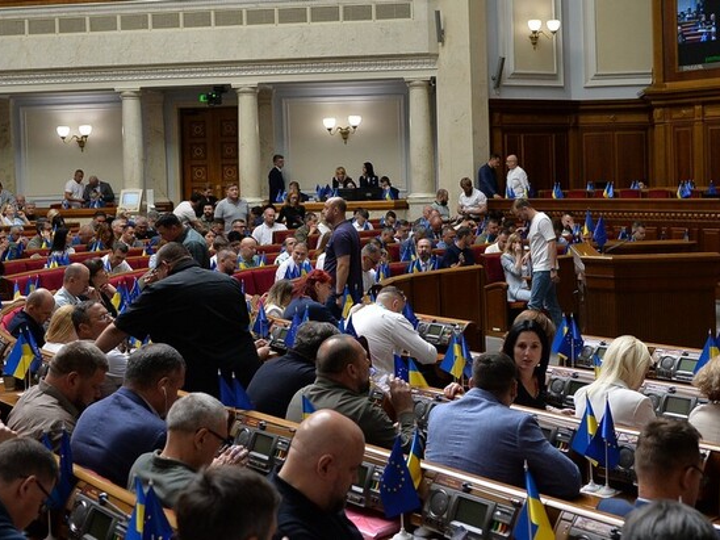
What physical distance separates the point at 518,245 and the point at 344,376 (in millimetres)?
7668

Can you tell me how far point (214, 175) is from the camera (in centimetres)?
2384

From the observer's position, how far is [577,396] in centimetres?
550

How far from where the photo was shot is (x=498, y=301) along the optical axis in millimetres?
13174

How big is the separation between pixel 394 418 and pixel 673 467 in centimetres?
239

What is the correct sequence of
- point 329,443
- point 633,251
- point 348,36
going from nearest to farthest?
point 329,443 < point 633,251 < point 348,36

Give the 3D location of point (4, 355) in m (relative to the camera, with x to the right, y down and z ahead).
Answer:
(-2.24, 0.54, 7.50)

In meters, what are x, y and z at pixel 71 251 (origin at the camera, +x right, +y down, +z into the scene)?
(-3.32, -0.21, 13.70)

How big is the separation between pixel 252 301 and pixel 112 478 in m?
5.17

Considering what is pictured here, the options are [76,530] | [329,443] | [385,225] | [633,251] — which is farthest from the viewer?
[385,225]

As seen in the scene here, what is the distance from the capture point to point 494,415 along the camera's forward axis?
451 centimetres

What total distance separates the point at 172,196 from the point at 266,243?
8057mm

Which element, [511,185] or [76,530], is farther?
[511,185]

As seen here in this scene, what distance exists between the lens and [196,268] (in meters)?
6.26

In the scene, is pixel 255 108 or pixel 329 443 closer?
pixel 329 443

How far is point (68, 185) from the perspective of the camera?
22.6 m

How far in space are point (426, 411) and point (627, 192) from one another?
14965 millimetres

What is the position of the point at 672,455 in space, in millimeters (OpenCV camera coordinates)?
(886, 526, 3397)

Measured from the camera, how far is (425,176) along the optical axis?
21.2 meters

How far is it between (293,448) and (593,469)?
86.0 inches

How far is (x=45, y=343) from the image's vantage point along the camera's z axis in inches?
283

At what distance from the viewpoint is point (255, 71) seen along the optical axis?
70.0ft

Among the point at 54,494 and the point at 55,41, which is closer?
the point at 54,494
